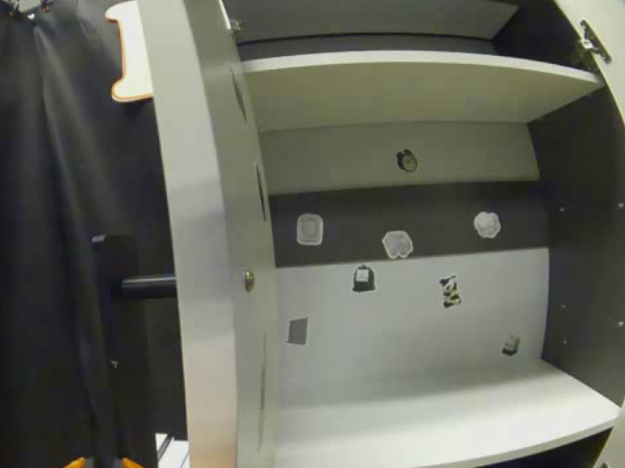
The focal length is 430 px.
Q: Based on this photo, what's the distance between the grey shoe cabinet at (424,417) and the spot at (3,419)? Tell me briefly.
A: Around 65.1cm, point to point.
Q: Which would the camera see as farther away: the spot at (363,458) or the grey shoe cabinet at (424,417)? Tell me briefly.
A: The grey shoe cabinet at (424,417) sits farther back.
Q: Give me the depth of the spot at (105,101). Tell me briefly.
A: Roughly 73.6cm.
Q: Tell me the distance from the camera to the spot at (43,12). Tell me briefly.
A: Its depth is about 72.1cm.
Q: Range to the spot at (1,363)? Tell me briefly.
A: It's roughly 49.9cm from the lens.
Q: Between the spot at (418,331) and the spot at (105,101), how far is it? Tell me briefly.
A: roughly 74.9cm
